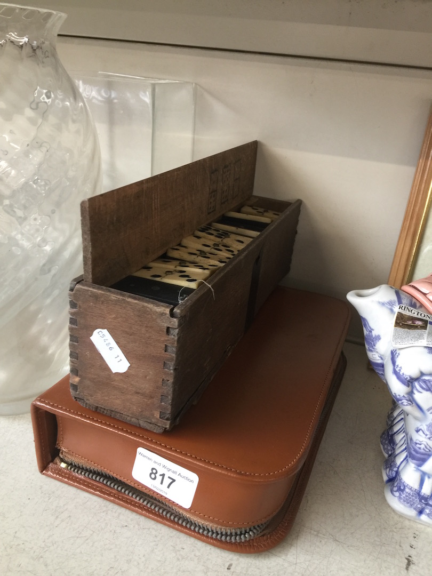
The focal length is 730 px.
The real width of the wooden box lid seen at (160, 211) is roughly four centimetres.
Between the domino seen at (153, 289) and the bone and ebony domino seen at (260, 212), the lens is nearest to the domino.
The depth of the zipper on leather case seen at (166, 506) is forty centimetres.
